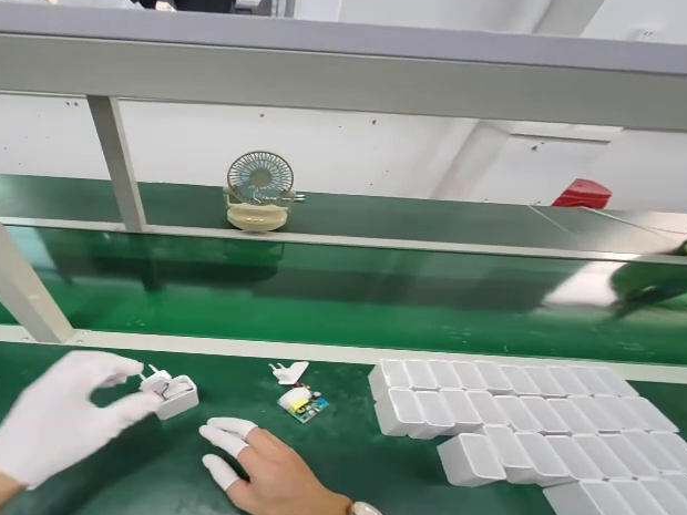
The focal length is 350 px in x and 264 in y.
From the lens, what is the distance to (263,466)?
269 mm

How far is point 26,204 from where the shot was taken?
117.1 centimetres

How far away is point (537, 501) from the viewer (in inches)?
15.50

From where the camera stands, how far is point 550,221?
56.95 inches

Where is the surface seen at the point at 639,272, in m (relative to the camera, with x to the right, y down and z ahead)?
(0.870, 0.092, 1.356)

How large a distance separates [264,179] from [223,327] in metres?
1.093

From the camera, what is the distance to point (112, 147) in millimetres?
639

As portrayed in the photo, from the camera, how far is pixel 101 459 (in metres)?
0.283

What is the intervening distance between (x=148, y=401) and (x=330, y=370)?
1.046 ft

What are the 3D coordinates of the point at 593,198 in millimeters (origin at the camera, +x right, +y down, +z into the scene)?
(1439, -408, 2739)

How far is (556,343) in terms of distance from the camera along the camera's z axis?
2.320 ft

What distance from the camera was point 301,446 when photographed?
365 millimetres

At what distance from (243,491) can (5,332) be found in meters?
0.465

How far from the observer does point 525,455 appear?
0.391 m

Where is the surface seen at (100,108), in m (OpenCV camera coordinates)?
(-0.419, -0.345, 0.599)
